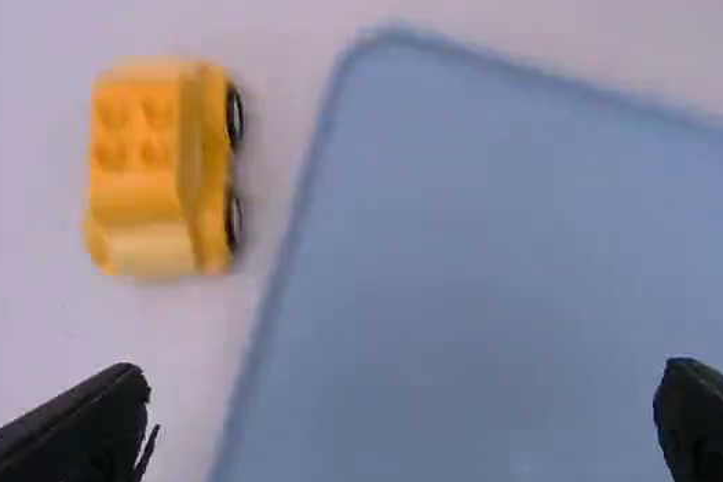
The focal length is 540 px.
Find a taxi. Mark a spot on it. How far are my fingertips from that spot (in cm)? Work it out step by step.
Where the fingertips would meet: pixel (405, 391), depth ~ 9.5 cm
Taxi: pixel (160, 168), depth ~ 20.7 cm
Ahead = object depth - fingertip depth = 20.7 - 9.5 = 11.2 cm
Right of the fingertips ~ -9.3 cm
Down from the fingertips ~ -4.5 cm
Distance = sqrt(ahead**2 + right**2 + down**2) = sqrt(11.2**2 + (-9.3)**2 + (-4.5)**2) = 15.2 cm
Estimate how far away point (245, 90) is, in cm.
27.1
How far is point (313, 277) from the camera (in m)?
0.25
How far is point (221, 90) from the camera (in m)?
0.24
